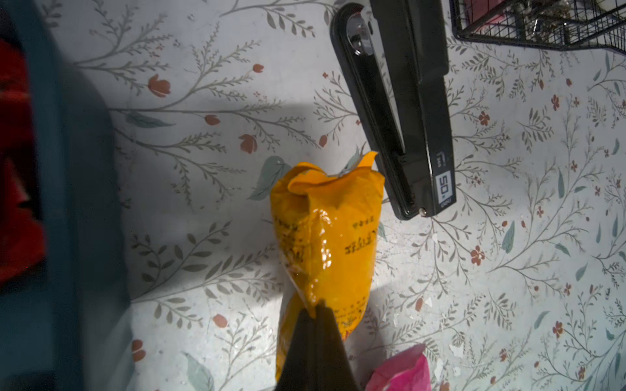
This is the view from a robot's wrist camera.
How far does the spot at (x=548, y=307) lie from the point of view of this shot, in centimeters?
24.9 centimeters.
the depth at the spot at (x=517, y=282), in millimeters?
231 millimeters.
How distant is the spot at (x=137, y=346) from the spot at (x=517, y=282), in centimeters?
33.2 centimeters.
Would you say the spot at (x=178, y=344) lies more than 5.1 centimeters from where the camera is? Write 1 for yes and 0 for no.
1
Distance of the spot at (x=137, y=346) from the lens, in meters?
0.118 meters.
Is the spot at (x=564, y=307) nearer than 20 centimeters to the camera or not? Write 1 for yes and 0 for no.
0
